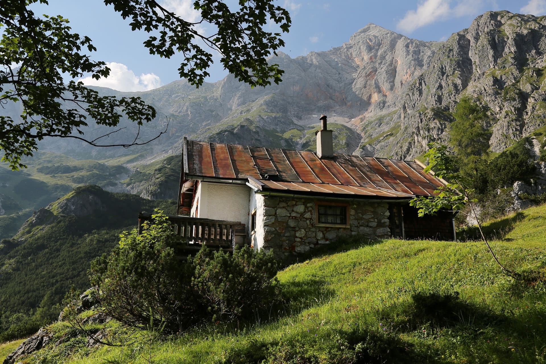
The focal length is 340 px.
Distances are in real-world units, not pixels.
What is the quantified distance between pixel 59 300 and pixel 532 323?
46.4 metres

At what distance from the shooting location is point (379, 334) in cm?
451

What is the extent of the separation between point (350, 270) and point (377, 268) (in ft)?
2.41

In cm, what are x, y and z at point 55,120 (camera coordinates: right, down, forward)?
(-438, -123, 688)

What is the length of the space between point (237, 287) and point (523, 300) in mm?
4710

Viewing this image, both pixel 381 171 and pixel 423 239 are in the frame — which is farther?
pixel 381 171

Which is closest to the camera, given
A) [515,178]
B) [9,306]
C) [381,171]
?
[381,171]

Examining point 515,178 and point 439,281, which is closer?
point 439,281

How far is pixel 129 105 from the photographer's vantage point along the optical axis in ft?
24.0

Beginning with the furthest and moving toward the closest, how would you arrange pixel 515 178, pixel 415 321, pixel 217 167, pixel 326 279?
pixel 515 178 > pixel 217 167 > pixel 326 279 > pixel 415 321

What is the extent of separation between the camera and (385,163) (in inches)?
794

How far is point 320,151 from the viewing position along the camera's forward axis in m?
19.4

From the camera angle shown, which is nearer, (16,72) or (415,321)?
(415,321)

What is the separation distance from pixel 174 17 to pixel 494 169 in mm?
28019

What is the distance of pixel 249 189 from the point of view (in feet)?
50.0

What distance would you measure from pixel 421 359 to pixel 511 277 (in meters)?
3.08

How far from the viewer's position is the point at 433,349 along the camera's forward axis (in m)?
4.46

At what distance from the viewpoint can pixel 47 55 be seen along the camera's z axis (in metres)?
6.83

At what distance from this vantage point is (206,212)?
47.4 ft

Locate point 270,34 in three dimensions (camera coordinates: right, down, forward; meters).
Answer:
(-0.04, -2.57, 5.97)

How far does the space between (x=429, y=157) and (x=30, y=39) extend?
8481mm

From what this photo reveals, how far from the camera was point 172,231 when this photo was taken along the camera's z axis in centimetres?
1096

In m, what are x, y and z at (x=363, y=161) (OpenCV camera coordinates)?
(5.29, -1.22, 19.92)
